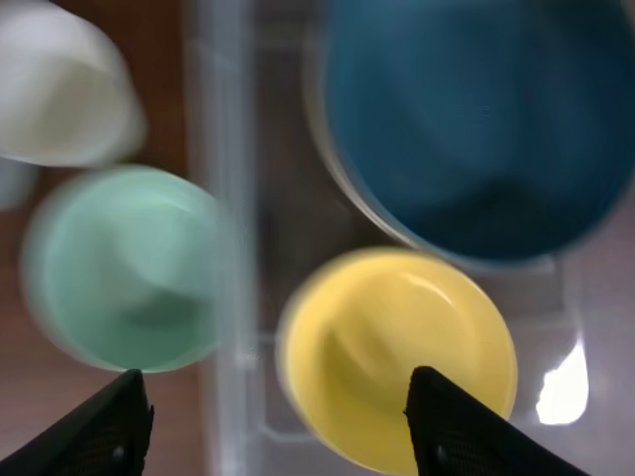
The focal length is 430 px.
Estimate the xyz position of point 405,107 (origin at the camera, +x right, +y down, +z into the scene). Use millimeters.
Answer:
(54, -81, 271)

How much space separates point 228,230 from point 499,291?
0.644 ft

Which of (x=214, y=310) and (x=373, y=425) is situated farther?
(x=214, y=310)

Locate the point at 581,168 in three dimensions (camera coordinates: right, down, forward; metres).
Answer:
(0.149, -0.039, 0.255)

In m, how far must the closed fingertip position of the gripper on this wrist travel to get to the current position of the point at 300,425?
0.228

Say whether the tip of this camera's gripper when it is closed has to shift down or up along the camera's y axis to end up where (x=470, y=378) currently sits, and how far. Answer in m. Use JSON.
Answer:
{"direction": "down", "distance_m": 0.055}

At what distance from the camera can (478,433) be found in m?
0.067

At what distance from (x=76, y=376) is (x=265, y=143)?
20.1 cm

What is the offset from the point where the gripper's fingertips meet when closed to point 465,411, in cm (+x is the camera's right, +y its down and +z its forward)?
(3.3, -0.5, -2.2)

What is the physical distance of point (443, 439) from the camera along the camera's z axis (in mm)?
78

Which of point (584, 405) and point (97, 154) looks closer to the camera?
point (97, 154)

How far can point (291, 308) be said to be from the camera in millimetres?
295

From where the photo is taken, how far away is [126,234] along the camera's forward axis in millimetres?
276

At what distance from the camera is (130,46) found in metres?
0.270

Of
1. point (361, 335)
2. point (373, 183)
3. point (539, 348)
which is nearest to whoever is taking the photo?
point (373, 183)

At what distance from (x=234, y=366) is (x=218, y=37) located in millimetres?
221

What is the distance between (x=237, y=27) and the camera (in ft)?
0.918

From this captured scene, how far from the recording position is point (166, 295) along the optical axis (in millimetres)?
281

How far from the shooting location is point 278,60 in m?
0.285

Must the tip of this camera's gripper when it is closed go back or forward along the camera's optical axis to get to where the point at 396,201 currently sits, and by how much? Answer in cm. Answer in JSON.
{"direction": "forward", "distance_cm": 16.1}

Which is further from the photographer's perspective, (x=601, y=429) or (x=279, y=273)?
(x=601, y=429)

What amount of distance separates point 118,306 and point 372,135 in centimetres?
19.7

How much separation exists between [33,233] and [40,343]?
73 millimetres

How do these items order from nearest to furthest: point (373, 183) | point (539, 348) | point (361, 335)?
point (373, 183) < point (361, 335) < point (539, 348)

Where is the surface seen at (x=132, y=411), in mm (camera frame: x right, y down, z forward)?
(-37, 35, 82)

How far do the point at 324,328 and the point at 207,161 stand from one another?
0.133 metres

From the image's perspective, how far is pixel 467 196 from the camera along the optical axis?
0.266 metres
